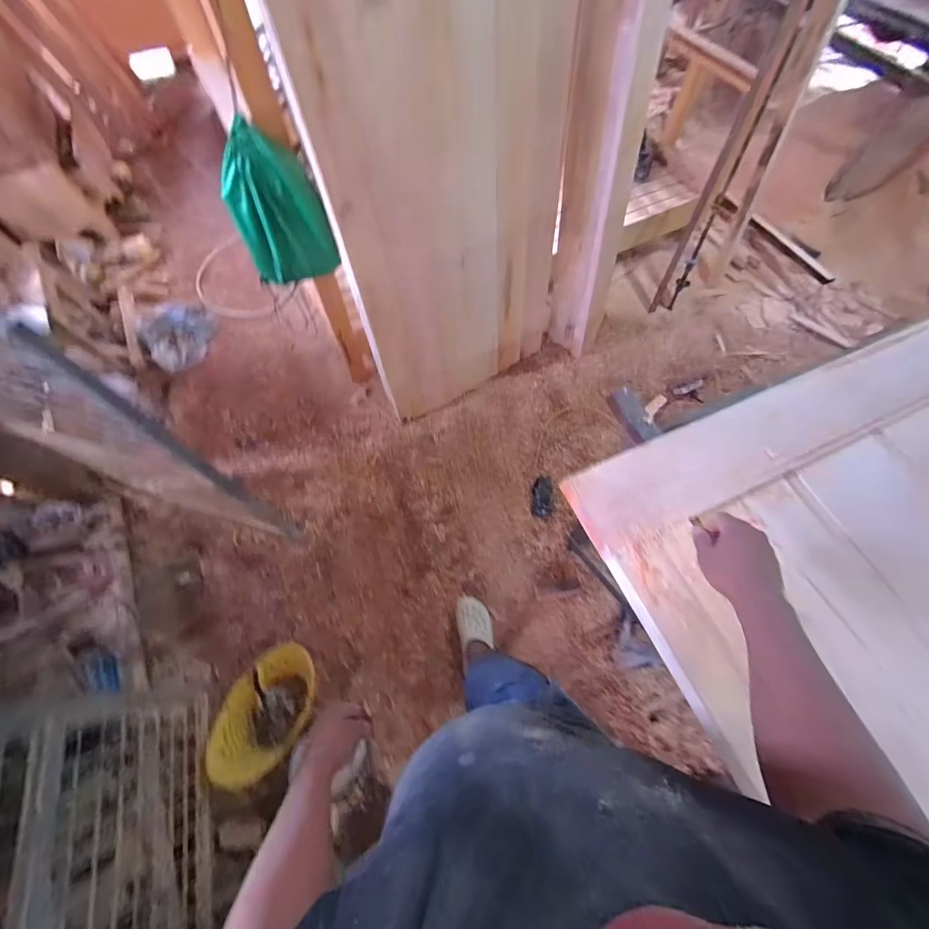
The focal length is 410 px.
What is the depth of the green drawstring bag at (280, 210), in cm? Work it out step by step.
Opposite edges: (234, 115), (312, 279)
Actual size ≈ 46.0 cm
Size in the image = √((312 - 234)² + (279 - 115)²) = 182 px
Distance = focal length × actual size / size in the image = 410 × 46.0 / 182 = 103.6 cm
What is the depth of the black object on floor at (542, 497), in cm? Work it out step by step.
Opposite edges: (542, 474), (542, 519)
Actual size ≈ 17.3 cm
Size in the image = 519 - 474 = 45 px
Distance = focal length × actual size / size in the image = 410 × 17.3 / 45 = 157.6 cm
